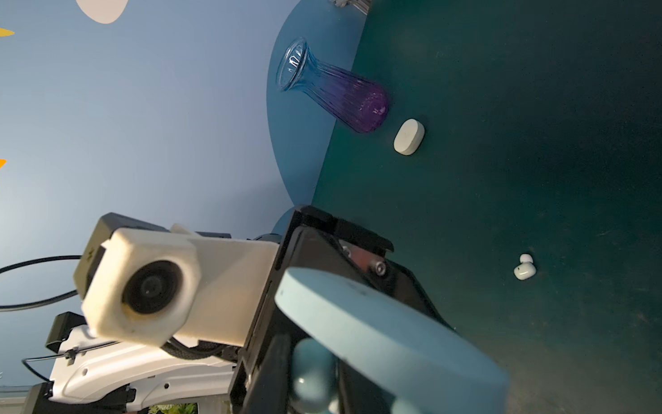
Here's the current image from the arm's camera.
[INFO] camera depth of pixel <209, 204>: 0.686 metres.
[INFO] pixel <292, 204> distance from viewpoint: 0.799 metres.
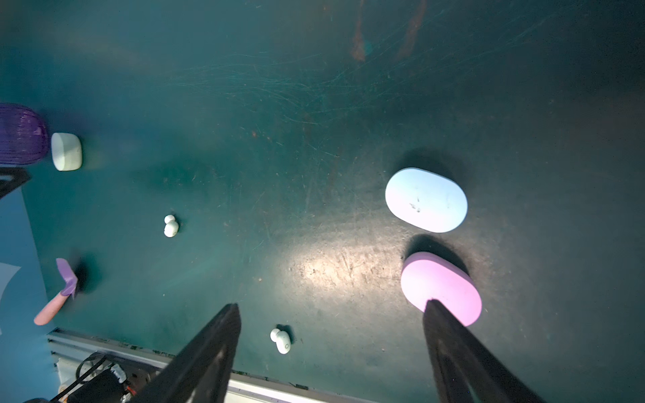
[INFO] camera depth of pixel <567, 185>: 0.159 metres.
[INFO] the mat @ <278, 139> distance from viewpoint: 0.243 metres.
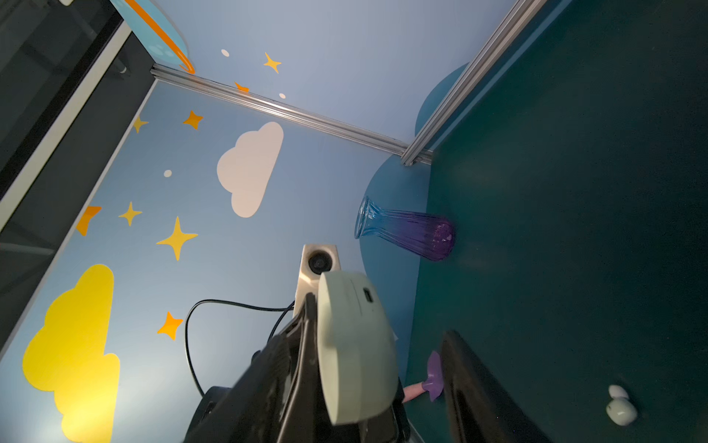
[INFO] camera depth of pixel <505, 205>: 0.435 metres.
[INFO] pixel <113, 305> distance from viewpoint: 0.635 metres.
